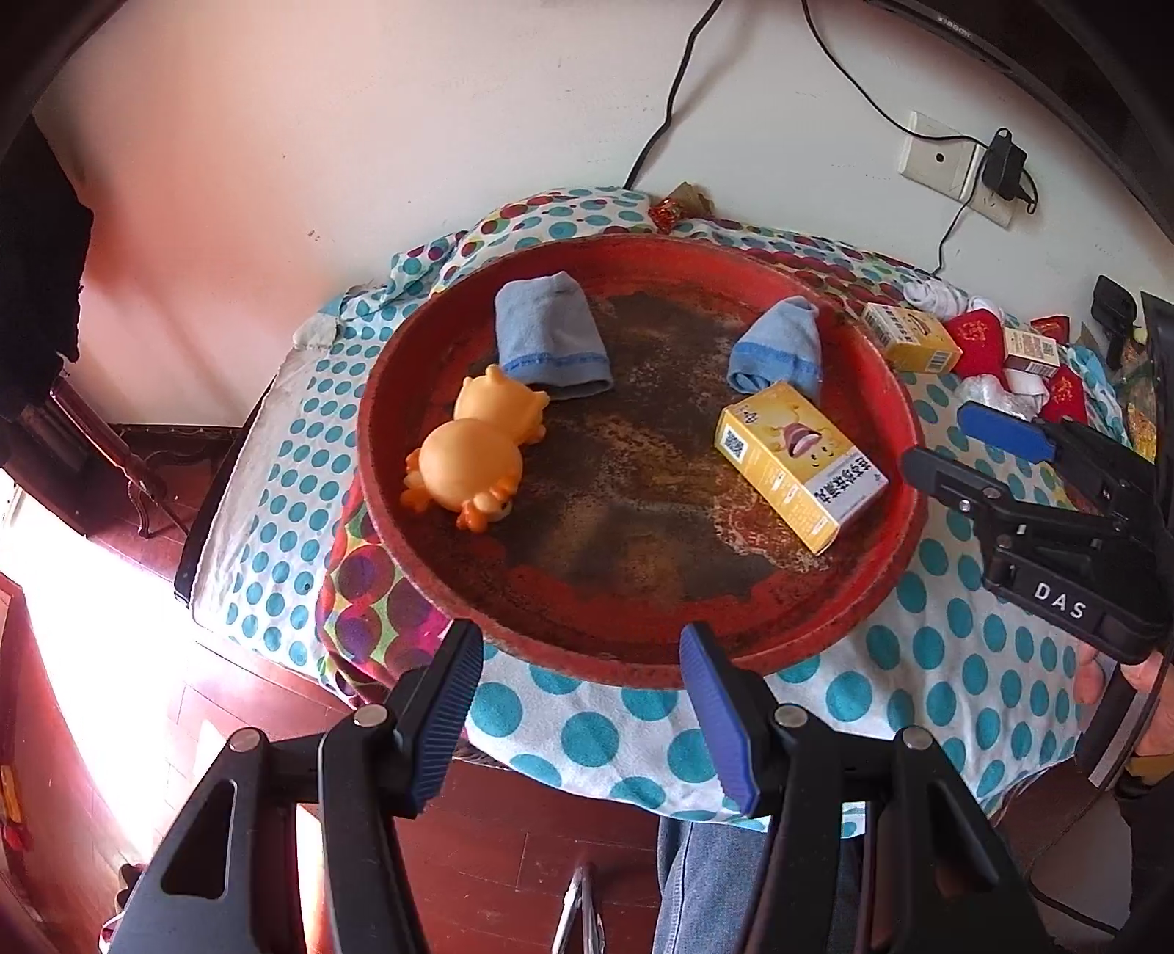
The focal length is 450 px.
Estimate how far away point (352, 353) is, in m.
0.529
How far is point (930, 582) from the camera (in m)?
0.198
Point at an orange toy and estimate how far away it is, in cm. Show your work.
Location: (467, 465)
Edges: (448, 509), (482, 420)
Apparent size = sqrt((482 - 448)^2 + (509 - 420)^2) = 95 px
Physical size: about 4.4 cm
Depth = focal length * physical size / apparent size = 450 * 4.4 / 95 = 20.8 cm
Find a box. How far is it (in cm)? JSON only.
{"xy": [792, 455], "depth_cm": 20.5}
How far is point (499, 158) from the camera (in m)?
0.384
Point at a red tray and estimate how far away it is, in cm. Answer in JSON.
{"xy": [633, 531], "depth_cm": 22.2}
